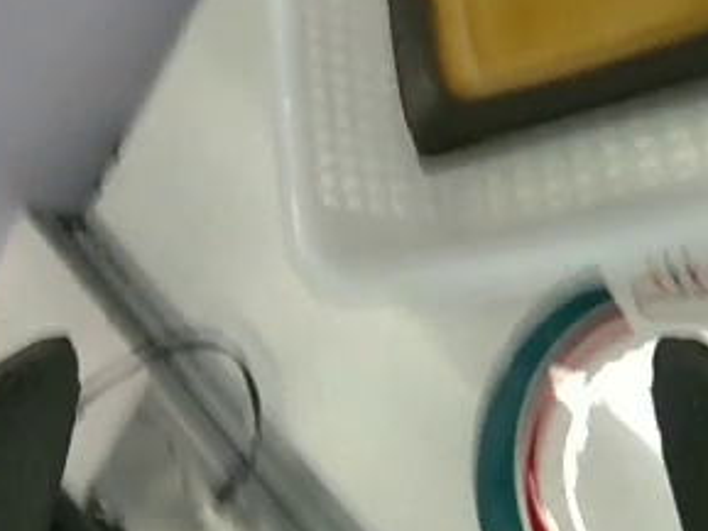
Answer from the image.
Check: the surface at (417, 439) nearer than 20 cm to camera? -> no
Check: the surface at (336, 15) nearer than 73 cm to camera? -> yes
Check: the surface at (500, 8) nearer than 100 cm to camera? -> yes
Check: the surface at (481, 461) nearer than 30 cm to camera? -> no
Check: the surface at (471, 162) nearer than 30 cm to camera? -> no
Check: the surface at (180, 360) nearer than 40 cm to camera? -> no
